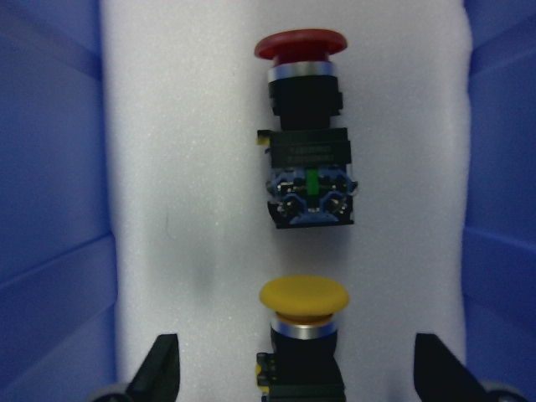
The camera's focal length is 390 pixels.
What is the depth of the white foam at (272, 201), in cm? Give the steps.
Real size ≈ 16.9 cm
Edge pixels: (112, 201), (464, 201)
Apparent size = 464 - 112 = 352 px
Distance from the camera = focal length * real size / apparent size = 390 * 16.9 / 352 = 18.7 cm
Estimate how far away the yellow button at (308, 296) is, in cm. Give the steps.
Real size ≈ 4.0 cm
Edge pixels: (260, 296), (348, 296)
Apparent size = 348 - 260 = 88 px
Distance from the camera = focal length * real size / apparent size = 390 * 4.0 / 88 = 17.7 cm
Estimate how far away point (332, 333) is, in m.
0.17
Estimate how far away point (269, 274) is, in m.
0.19
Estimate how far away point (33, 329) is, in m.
0.13
